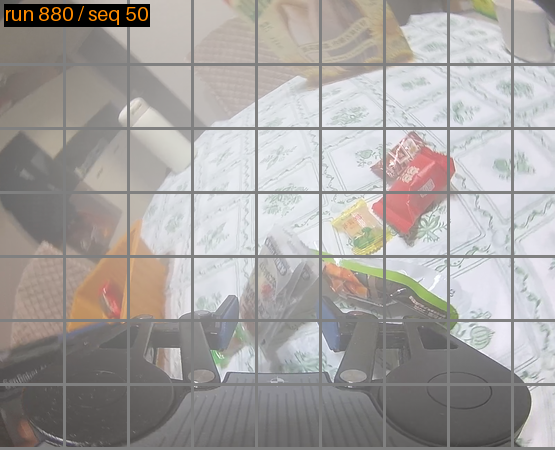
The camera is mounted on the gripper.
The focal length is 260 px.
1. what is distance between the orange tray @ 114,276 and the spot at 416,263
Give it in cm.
Somewhere around 40.2 centimeters.
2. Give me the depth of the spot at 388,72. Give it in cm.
The spot at 388,72 sits about 28.2 centimeters away.
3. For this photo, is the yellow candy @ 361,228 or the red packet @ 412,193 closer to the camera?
Pretty sure it's the red packet.
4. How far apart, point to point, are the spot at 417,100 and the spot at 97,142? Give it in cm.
Around 280.2 centimeters.
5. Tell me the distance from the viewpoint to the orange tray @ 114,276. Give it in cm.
Estimated at 35.0 centimeters.
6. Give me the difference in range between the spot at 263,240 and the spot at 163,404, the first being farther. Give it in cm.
Approximately 20.5 centimeters.
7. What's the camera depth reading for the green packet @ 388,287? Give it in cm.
It's 12.4 centimeters away.
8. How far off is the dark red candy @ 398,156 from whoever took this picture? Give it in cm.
Looks like 18.5 centimeters.
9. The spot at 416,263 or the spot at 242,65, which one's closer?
the spot at 416,263
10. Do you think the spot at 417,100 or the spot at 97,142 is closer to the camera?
The spot at 417,100 is nearer.
